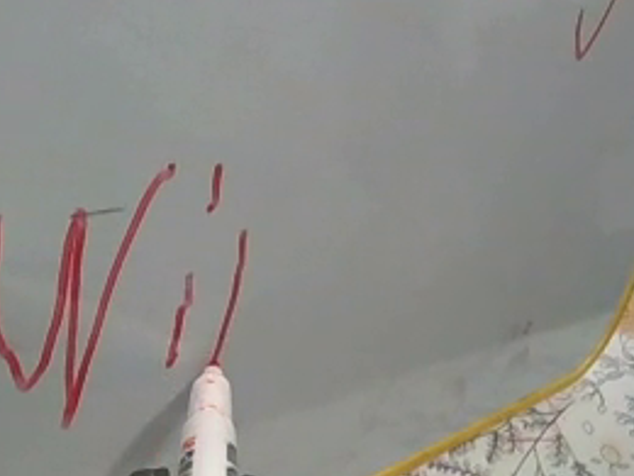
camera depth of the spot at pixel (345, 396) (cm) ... 24
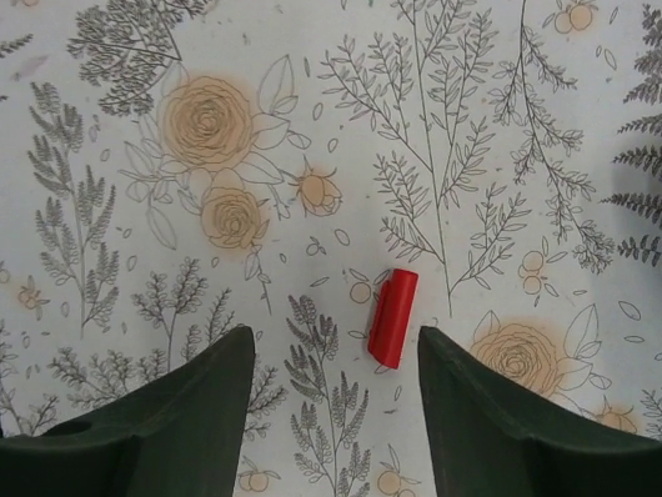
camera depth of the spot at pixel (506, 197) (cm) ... 21
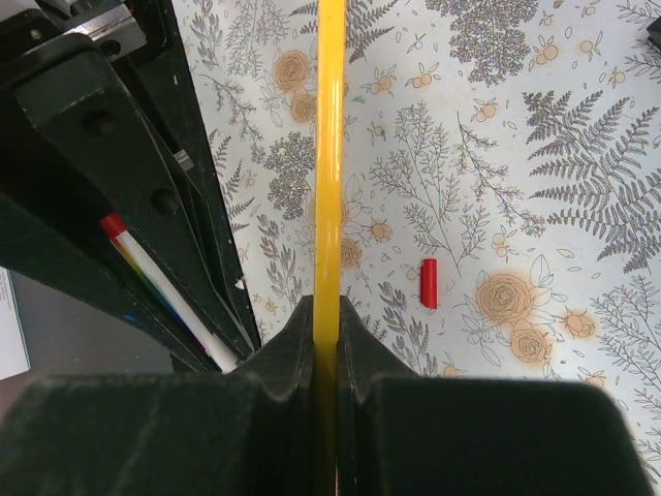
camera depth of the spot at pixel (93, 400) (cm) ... 3
